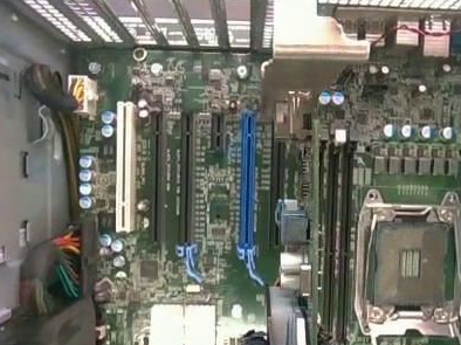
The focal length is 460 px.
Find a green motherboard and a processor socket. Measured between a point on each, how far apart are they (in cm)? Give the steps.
Green motherboard: pixel (404, 124), depth ≈ 32.0 cm
Processor socket: pixel (410, 245), depth ≈ 32.2 cm
Offset in the image plane ≈ 8.4 cm
Depth offset = 32.2 − 32.0 = 0.2 cm
Total distance = √(offset in the image plane² + depth offset²) = √(8.4² + 0.2²) = 8.4 cm
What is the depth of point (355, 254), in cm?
32.2
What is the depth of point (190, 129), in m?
0.31
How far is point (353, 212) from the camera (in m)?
0.32
